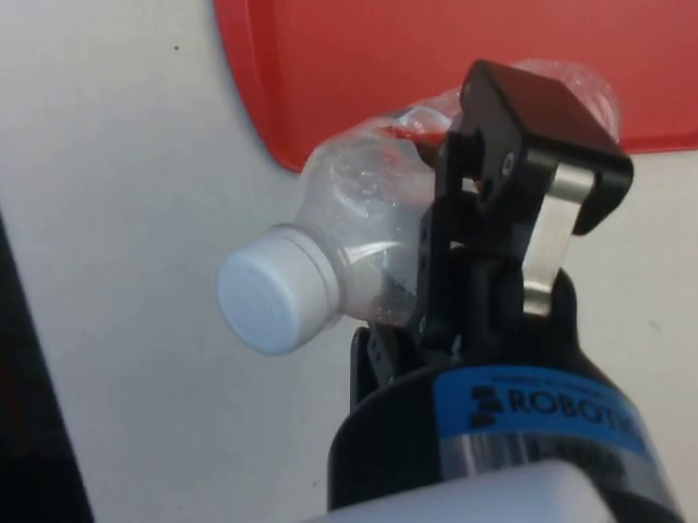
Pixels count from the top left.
**Estimate the distance from the camera to the tray near (360, 65). In meters, please.**
0.484 metres

**The point at (263, 360) is how far from the camera in meters?**
0.587 metres

**Give me the depth of the point at (181, 129). In meters, please.**
0.507 metres

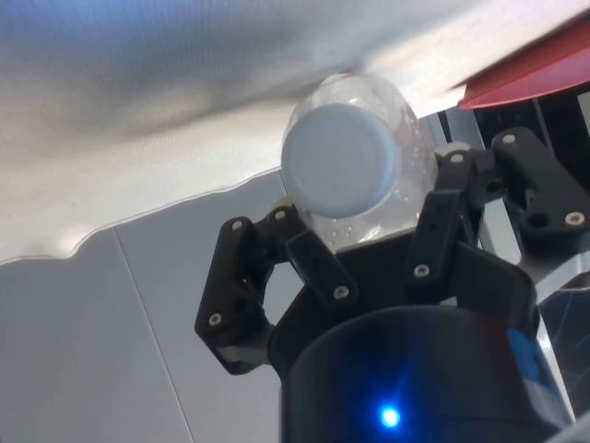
**Estimate the distance from the camera to the point at (79, 392). In meters, please.**
1.291 metres

**The point at (87, 130) is how far from the camera in meters?**
0.174 metres

**Give me the depth of the point at (455, 137). In meters, please.**
1.442 metres

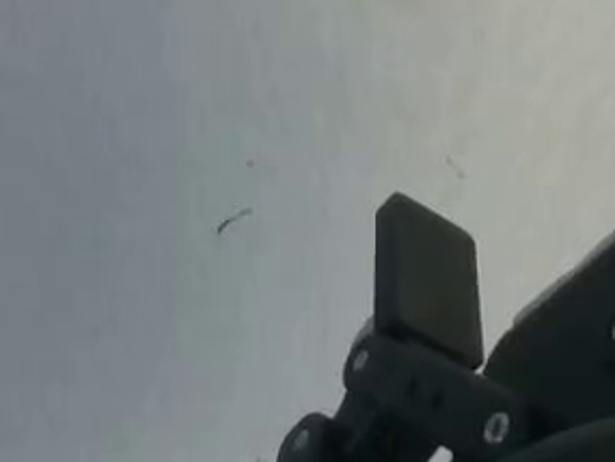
**Estimate the distance from the camera to the point at (115, 411). In meters, please.**
0.510 metres

**The point at (57, 393) is how far from the camera in meters?**
0.503 metres

**Give me the depth of the point at (134, 402). In meters, please.**
0.506 metres

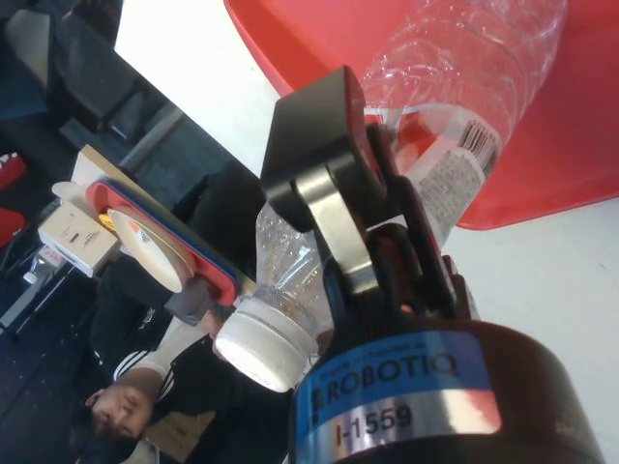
**Estimate the distance from the camera to the bottle near (463, 69). In meters, please.**
0.240 metres

**The point at (202, 169) is how far from the camera in meters?**
2.758 metres

**Give me the depth of the person near (126, 405). In meters, please.**
1.729 metres

